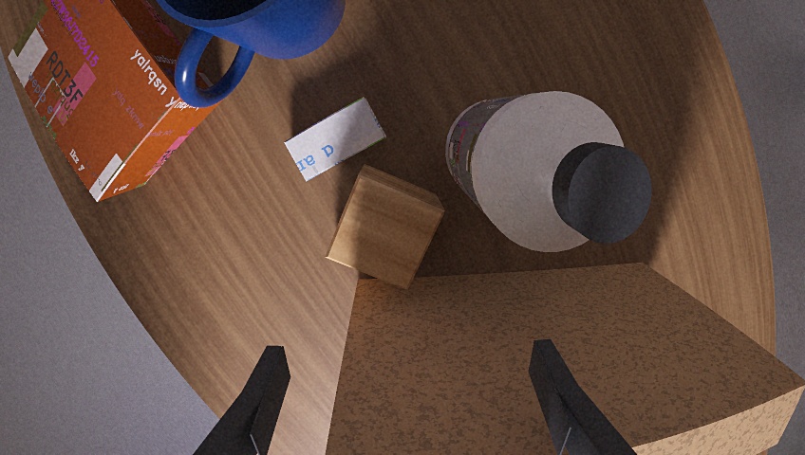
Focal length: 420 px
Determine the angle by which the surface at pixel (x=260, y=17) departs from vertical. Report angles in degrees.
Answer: 1
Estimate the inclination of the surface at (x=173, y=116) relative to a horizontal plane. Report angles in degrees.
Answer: 90
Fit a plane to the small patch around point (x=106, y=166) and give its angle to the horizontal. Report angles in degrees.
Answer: 0
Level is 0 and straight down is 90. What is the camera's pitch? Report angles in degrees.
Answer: 75
